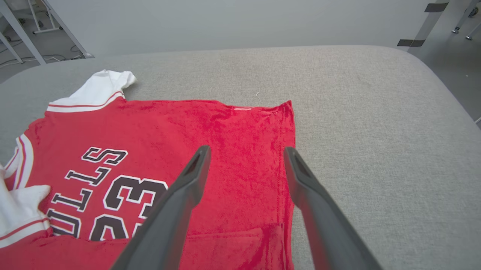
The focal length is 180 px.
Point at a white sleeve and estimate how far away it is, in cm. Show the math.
Pixel: (100, 89)
Edge pixels: (53, 111), (133, 74)
Span in pixels = √((133 - 53)² + (111 - 74)²) = 88 px
True span ≈ 15.9 cm
Distance from the camera = focal length × true span / span in pixels = 180 × 15.9 / 88 = 32.5 cm
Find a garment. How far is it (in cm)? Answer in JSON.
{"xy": [109, 147], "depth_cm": 26.4}
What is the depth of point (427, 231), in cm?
17.3
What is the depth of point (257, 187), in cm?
21.0
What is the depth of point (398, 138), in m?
0.23
